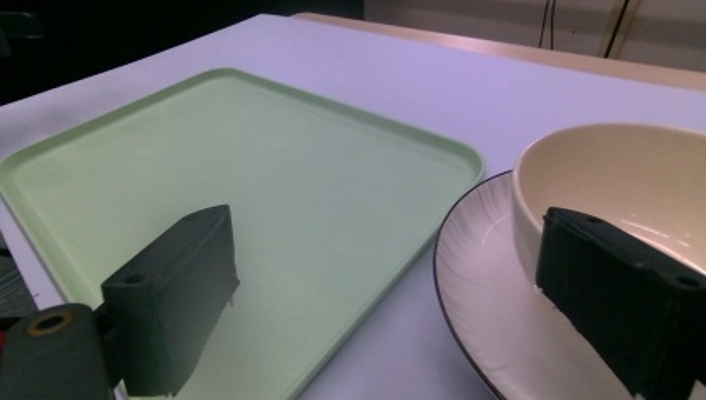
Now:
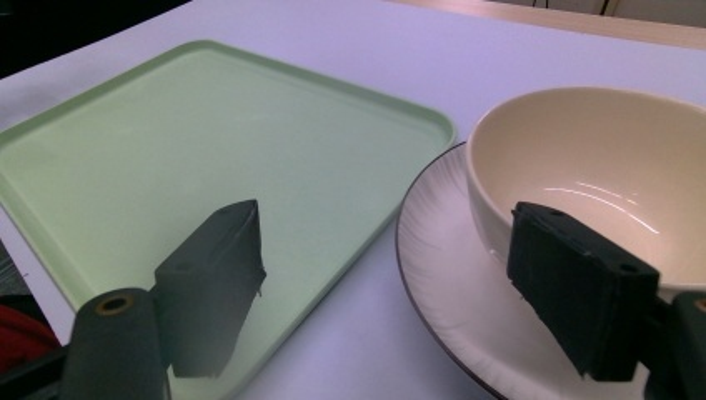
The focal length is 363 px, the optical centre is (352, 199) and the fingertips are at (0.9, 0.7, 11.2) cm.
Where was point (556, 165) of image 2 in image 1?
[600, 202]
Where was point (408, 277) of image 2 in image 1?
[448, 310]
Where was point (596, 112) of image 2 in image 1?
[643, 149]
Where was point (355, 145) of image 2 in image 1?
[381, 176]
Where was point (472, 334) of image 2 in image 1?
[519, 378]
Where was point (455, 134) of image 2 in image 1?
[483, 170]
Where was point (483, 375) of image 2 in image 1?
out of view
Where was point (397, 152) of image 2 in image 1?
[424, 184]
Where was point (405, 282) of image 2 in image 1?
[445, 314]
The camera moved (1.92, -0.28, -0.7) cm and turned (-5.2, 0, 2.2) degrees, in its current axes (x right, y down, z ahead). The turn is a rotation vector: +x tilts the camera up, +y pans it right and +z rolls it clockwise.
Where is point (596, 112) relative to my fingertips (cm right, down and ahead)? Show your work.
Same point in image 1: (643, 149)
Lens distortion: small
Corrected for the turn = (643, 149) rotated by (5.2, 0, -2.2) degrees = (646, 103)
Disparity in x = 646 - 596 = 50 px
Pixels from centre = 646 - 352 = 294 px
Depth = (focal length * move right - pixels from centre * move ahead) / disparity = (363 * 1.92 - 294 * (-0.7)) / 50 = (696.96 - (-205.8)) / 50 = 902.76 / 50 = 18.1 cm
Right of the camera = (x - centre x) * depth / focal length = (596 - 352) * 18.1 / 363 = 12.2 cm
Down from the camera = (y - centre y) * depth / focal length = (112 - 199) * 18.1 / 363 = -4.3 cm
Offset = (right, down, depth) - fingertips = (12.2, -4.3, 18.1) - (0.9, 0.7, 11.2) = (11.3, -5.0, 6.9) cm
Between the fingers? no
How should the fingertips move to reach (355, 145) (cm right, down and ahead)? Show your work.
Same point in image 1: (381, 176)
Lens distortion: small
Corrected for the turn = (381, 176) rotated by (5.2, 0, -2.2) degrees = (380, 142)
Disparity in x = 380 - 355 = 25 px
Pixels from centre = 380 - 352 = 28 px
Depth = (focal length * move right - pixels from centre * move ahead) / disparity = (363 * 1.92 - 28 * (-0.7)) / 25 = (696.96 - (-19.6)) / 25 = 716.56 / 25 = 28.7 cm
Right of the camera = (x - centre x) * depth / focal length = (355 - 352) * 28.7 / 363 = 0.2 cm
Down from the camera = (y - centre y) * depth / focal length = (145 - 199) * 28.7 / 363 = -4.3 cm
Offset = (right, down, depth) - fingertips = (0.2, -4.3, 28.7) - (0.9, 0.7, 11.2) = (-0.7, -5.0, 17.5) cm
Between the fingers? no
